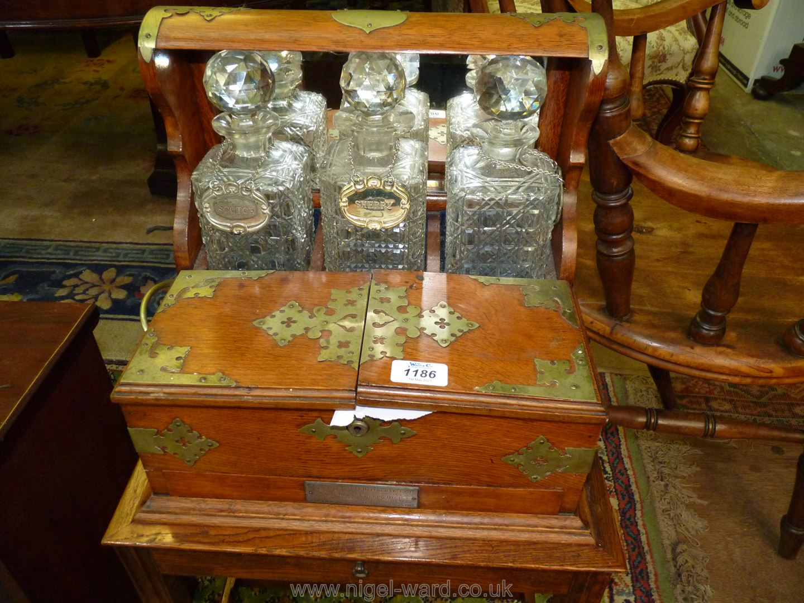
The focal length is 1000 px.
- Tell me how wide the cut glass decanter @ (x=503, y=180) is. I need it in cm.
- 9.7 centimetres
- how long is the wooden box lid @ (x=252, y=340)
I need it in cm.
- 18.5 centimetres
- Calculate the distance from the cut glass decanter @ (x=503, y=180) to the wooden box lid @ (x=252, y=340). I need it in cm.
- 24.5 centimetres
- How far should the jaws open to grab the faceted glass stopper @ (x=238, y=81) (cm)?
- 5.9 centimetres
- Tell which of the curved oak top rail @ (x=409, y=32) and the brass diamond-shaped plate @ (x=406, y=323) is physically bigger.
- the curved oak top rail
- Estimate the distance from the camera to the wooden box lid @ (x=252, y=340). I need it in cm.
- 79.0 centimetres
